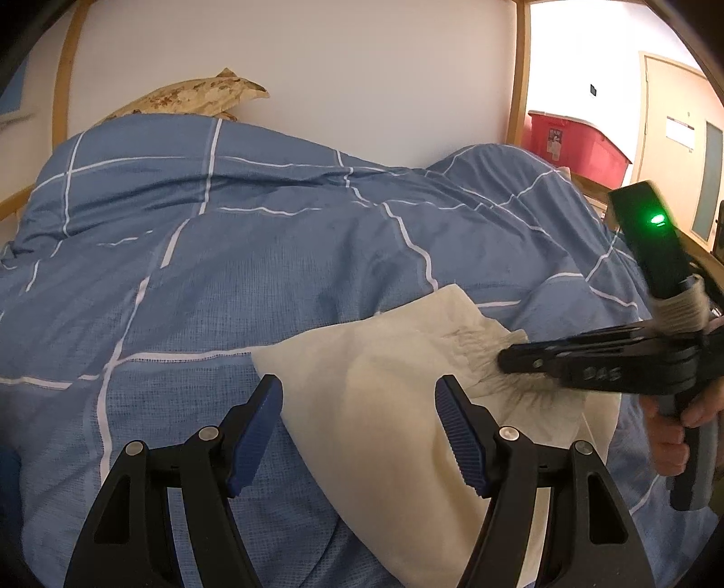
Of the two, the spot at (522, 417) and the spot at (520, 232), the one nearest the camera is the spot at (522, 417).
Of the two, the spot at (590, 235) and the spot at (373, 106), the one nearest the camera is the spot at (590, 235).
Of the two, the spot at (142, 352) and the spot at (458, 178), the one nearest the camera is the spot at (142, 352).
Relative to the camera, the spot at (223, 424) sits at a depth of 7.7 centimeters.
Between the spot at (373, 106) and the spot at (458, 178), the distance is 39.0 centimeters.
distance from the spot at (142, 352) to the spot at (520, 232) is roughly 58.4 centimeters
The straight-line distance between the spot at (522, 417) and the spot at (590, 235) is 55.4 centimeters.
